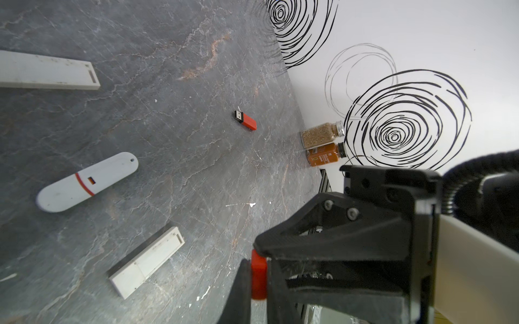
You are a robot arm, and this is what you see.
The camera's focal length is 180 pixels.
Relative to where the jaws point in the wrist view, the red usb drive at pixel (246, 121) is 1 centimeter up.
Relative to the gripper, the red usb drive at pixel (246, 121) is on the left.
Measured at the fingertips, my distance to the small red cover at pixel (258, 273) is 1 centimeter.
